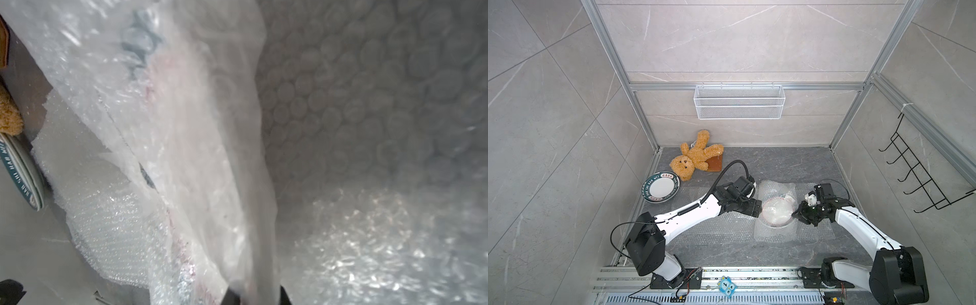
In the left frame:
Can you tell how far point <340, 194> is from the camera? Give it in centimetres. 12.3 centimetres.
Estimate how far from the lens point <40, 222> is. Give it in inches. 25.8 inches.
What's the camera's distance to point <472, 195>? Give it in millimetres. 86 millimetres.
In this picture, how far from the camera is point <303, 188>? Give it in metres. 0.136 metres.
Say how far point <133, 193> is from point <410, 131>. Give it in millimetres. 271 millimetres.
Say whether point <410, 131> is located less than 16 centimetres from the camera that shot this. Yes.
